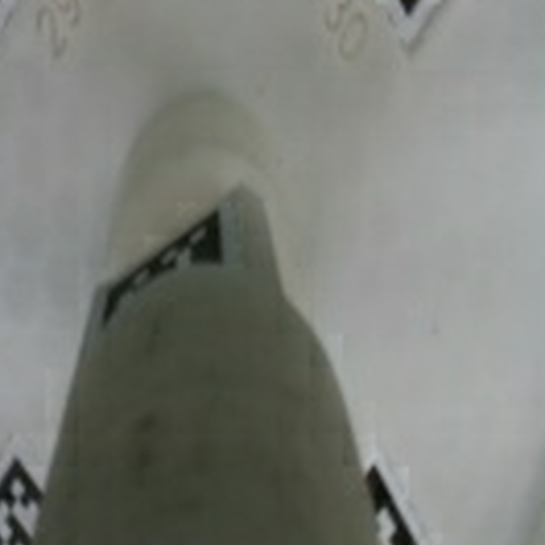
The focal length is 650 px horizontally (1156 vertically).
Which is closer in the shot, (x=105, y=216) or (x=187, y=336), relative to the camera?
(x=187, y=336)

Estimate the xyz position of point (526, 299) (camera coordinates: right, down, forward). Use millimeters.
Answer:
(60, 4, 161)

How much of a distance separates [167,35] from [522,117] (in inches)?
3.13

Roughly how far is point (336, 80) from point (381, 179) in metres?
0.017

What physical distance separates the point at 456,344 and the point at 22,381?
105 mm

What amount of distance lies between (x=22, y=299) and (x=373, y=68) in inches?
3.34

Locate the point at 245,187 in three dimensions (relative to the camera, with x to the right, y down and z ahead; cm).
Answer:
(-0.5, -0.9, 12.1)

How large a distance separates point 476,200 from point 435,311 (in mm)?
17

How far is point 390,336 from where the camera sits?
0.160 meters

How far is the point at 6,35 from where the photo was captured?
136 millimetres

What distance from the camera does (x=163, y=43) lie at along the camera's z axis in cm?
14.0

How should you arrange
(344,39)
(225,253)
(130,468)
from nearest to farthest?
(130,468), (225,253), (344,39)

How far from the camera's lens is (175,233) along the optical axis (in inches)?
4.58

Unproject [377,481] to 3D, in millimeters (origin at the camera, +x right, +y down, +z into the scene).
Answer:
(27, 30, 168)

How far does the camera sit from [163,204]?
0.395 feet

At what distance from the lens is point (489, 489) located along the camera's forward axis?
0.171 meters

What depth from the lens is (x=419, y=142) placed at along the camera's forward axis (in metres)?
0.151

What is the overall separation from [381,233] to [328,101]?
2.2 cm

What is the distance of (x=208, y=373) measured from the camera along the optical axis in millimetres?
69

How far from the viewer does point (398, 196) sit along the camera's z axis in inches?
6.03

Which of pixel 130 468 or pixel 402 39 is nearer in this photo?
pixel 130 468

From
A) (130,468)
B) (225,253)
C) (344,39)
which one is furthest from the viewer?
(344,39)
